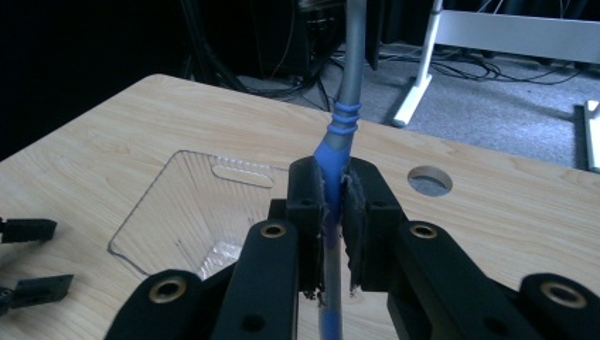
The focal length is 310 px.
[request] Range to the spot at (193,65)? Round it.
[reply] 146 centimetres or so.
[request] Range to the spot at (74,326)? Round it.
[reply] 27 centimetres or so.
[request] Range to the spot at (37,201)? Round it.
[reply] 38 centimetres or so.
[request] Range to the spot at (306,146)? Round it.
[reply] 42 centimetres or so.
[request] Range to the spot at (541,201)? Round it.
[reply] 33 centimetres or so.
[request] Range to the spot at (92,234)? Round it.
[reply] 34 centimetres or so.
